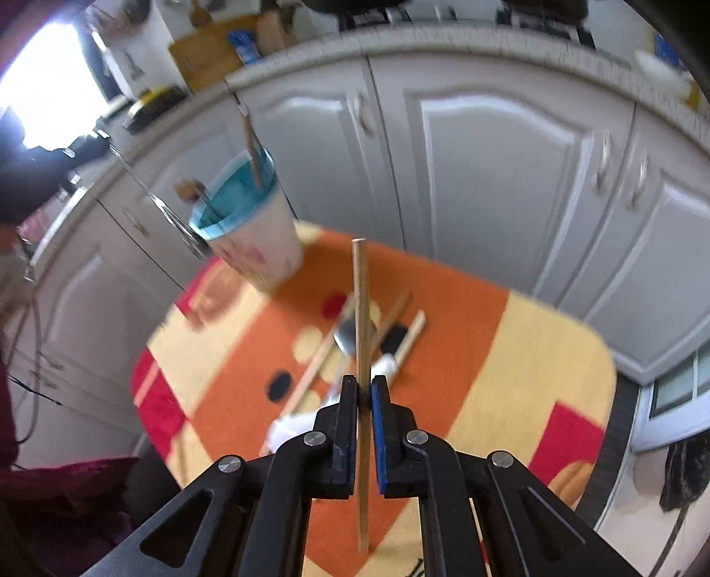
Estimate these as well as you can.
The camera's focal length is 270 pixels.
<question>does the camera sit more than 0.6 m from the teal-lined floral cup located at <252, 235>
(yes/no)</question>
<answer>No.</answer>
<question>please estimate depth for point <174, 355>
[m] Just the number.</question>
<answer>0.332</answer>
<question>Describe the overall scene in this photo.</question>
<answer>A gripper holds a thin wooden stick upright above a table with a colourful patterned covering, in a kitchen. More utensils lie on the table, near a floral container with utensils in it. Panelled cabinets and a speckled countertop are behind, and another arm or gripper reaches in from the left.</answer>
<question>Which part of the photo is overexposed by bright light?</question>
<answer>The upper left</answer>
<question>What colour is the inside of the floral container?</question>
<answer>Teal blue</answer>
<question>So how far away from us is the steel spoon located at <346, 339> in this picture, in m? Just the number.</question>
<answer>0.268</answer>
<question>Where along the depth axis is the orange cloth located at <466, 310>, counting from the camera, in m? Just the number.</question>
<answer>0.267</answer>
